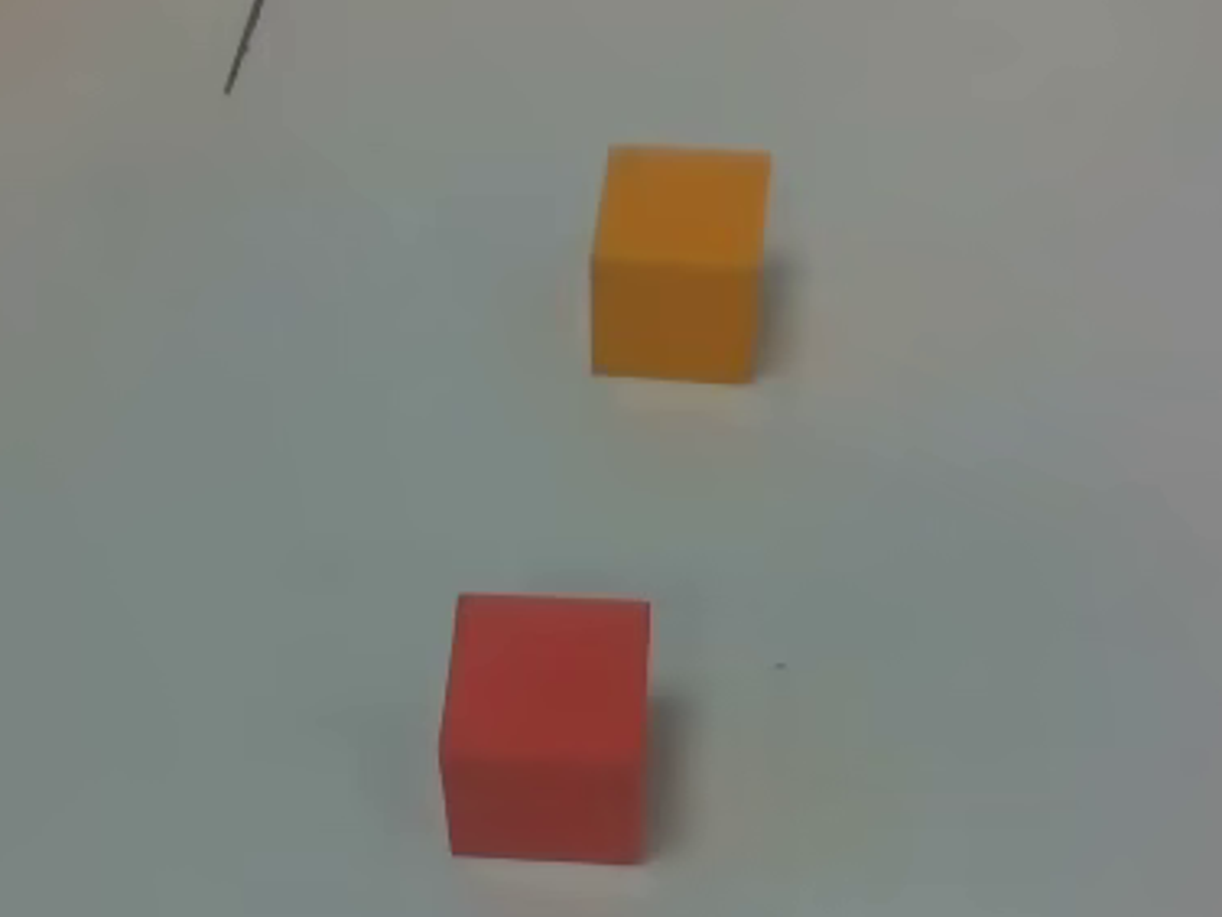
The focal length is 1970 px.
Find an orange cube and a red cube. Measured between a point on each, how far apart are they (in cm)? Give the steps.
Orange cube: at (680, 261), depth ≈ 46.7 cm
Red cube: at (547, 726), depth ≈ 38.7 cm
Gap across the image ≈ 11.4 cm
Depth gap = 46.7 − 38.7 = 8.0 cm
Total distance = √(gap across the image² + depth gap²) = √(11.4² + 8.0²) = 13.9 cm
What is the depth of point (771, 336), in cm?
51.1
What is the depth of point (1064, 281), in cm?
52.1
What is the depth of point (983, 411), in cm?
49.2
